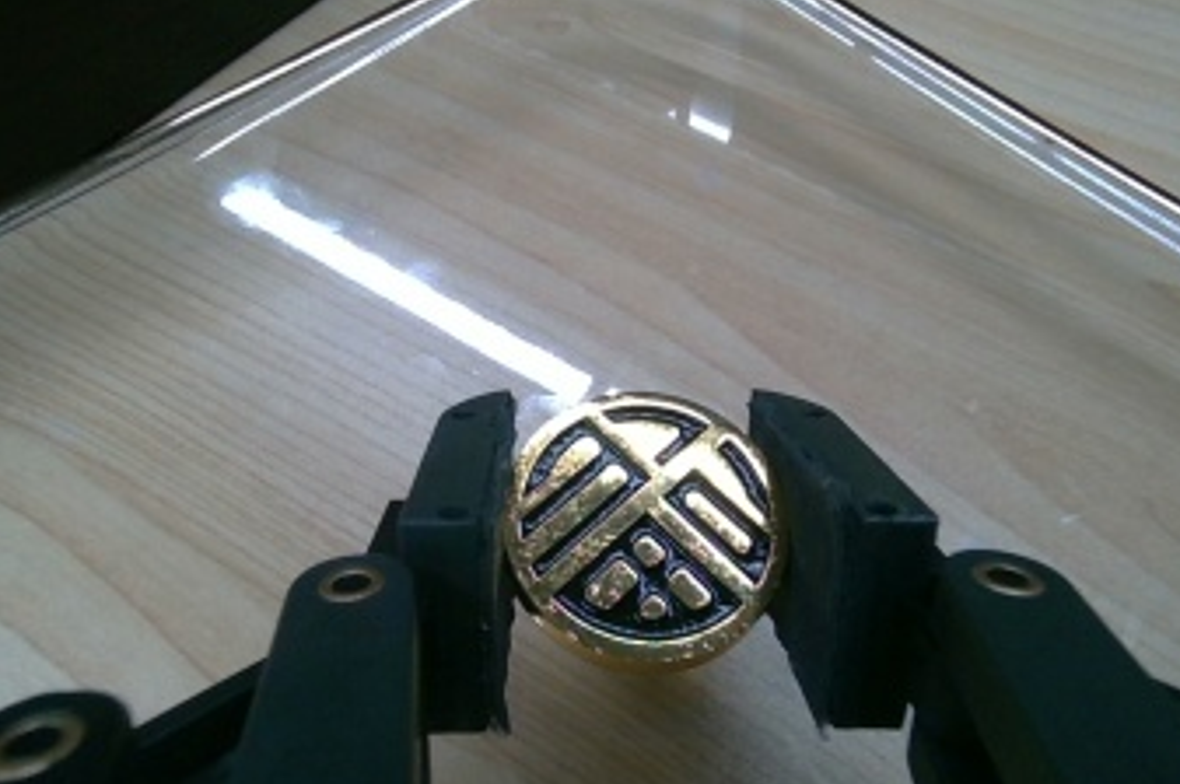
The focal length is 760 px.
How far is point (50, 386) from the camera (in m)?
0.145
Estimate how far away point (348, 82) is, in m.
0.193
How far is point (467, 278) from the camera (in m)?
0.161
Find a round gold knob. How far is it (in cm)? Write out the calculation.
Position in the image: (642, 530)
Edges: (644, 393), (644, 666)
Size in pixels = 666 - 393 = 273 px
Real size ≈ 3.1 cm
Distance = focal length · real size / size in pixels = 760 · 3.1 / 273 = 8.6 cm
